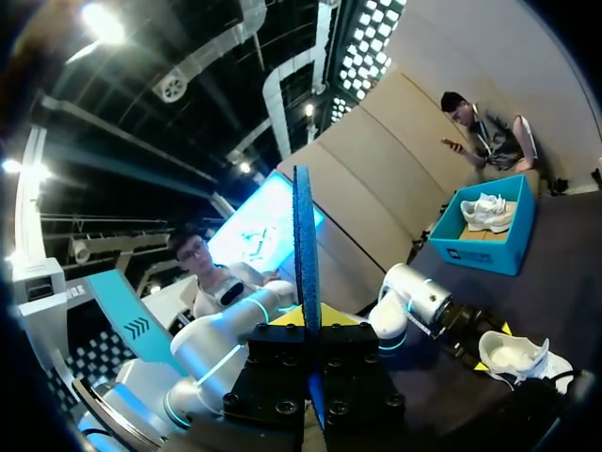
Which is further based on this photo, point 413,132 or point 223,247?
point 413,132

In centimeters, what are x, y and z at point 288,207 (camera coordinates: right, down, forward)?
(-24.4, -22.1, 181.5)

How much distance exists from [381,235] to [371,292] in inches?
25.17

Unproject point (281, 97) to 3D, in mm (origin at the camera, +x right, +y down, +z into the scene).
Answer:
(-891, -3614, 4416)

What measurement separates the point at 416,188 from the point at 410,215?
1.169 ft

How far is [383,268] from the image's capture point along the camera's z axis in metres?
2.047

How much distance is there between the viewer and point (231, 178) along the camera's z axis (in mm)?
5984

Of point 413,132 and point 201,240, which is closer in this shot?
point 201,240

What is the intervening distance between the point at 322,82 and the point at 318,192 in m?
4.965

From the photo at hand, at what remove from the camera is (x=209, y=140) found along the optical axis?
13.886ft

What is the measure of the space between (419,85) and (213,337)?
3.080 metres

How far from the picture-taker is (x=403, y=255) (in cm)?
218.9

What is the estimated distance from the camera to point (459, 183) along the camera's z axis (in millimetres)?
2159

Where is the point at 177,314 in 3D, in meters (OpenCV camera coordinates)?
(-1.949, 1.169, 2.136)

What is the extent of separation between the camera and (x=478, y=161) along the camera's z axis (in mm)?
1073

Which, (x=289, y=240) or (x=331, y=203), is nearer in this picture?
(x=289, y=240)

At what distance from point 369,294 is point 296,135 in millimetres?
5803

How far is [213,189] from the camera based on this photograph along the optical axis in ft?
18.109

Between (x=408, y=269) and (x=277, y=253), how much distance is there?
1.433 metres

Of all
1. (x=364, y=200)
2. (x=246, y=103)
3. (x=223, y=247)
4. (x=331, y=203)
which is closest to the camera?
(x=223, y=247)

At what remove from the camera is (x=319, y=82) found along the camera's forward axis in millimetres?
4590

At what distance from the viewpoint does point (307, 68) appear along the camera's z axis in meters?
3.902

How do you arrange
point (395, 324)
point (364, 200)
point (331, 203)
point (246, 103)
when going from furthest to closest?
1. point (246, 103)
2. point (364, 200)
3. point (331, 203)
4. point (395, 324)
